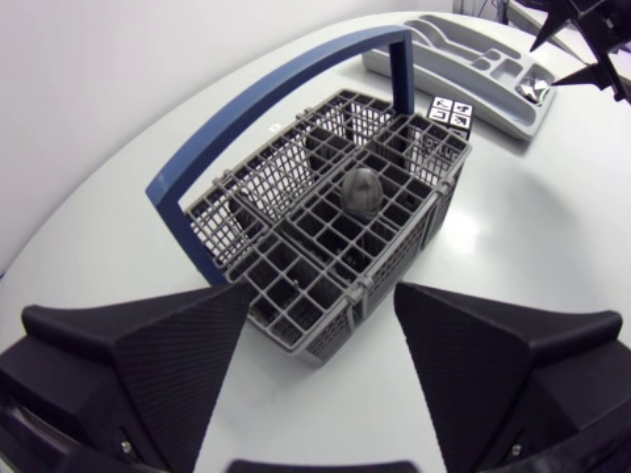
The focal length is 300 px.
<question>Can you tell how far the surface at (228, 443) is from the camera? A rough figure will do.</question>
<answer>Roughly 24 centimetres from the viewpoint.</answer>
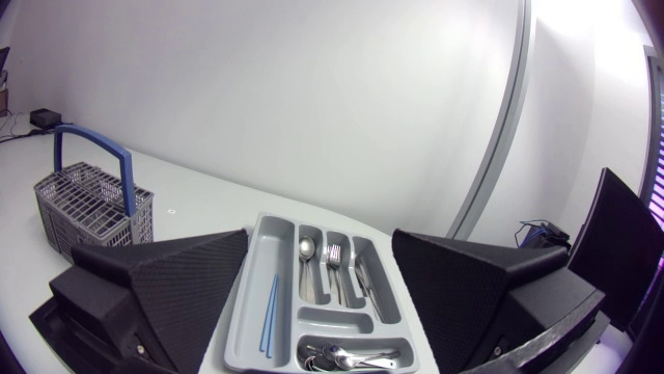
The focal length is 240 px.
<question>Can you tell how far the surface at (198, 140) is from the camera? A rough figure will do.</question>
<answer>Roughly 70 centimetres from the viewpoint.</answer>
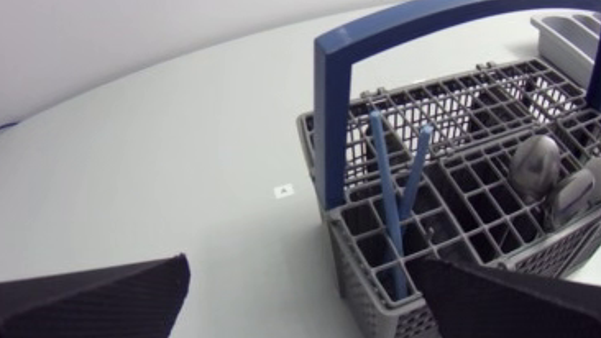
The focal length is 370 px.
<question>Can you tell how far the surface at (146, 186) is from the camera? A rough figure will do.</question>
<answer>Roughly 40 centimetres from the viewpoint.</answer>
